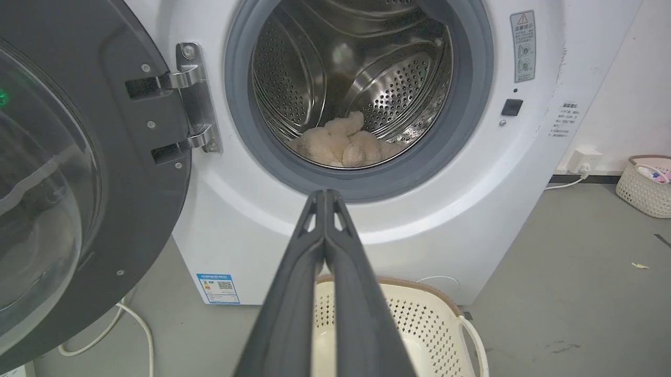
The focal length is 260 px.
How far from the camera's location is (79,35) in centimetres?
20.4

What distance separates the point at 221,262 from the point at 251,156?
23.1 centimetres

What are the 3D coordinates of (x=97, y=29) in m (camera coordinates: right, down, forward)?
(-0.200, -0.132, 0.210)

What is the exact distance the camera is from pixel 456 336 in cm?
43.2

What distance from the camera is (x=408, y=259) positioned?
0.475 m

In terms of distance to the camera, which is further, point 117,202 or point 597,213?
point 597,213

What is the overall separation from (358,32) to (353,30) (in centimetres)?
1.4

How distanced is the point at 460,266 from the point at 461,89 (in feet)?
1.096

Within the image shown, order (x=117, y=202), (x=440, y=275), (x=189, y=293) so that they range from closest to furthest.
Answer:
(x=117, y=202)
(x=440, y=275)
(x=189, y=293)

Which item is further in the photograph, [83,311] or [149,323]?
[149,323]

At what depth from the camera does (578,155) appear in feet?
3.147

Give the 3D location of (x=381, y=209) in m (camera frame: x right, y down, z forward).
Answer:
(0.085, 0.047, 0.433)

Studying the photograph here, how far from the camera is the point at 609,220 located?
855 mm

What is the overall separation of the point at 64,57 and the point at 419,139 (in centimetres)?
43.8

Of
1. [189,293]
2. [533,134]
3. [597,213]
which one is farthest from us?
[597,213]

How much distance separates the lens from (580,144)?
3.115 ft

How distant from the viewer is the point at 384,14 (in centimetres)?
58.3

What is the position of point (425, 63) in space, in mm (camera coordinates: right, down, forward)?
(244, -305, 647)

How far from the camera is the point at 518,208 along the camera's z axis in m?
0.406

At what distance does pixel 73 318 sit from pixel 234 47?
1.228ft

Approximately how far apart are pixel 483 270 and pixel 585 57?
39.2 centimetres

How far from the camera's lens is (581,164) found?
3.155 ft

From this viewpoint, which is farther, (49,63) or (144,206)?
(144,206)
